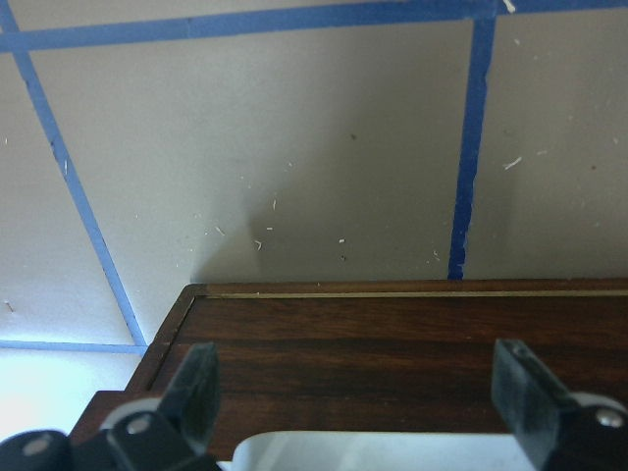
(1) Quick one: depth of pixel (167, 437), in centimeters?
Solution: Approx. 9.2 centimeters
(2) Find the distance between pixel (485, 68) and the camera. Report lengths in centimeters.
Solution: Approx. 22.1 centimeters
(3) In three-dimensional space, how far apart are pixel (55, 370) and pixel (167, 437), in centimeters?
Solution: Approx. 38.2 centimeters
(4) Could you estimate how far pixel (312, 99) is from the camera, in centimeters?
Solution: Approx. 24.0 centimeters
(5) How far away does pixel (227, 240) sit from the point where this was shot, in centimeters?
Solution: Approx. 30.0 centimeters
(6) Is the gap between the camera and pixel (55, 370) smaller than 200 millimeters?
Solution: No
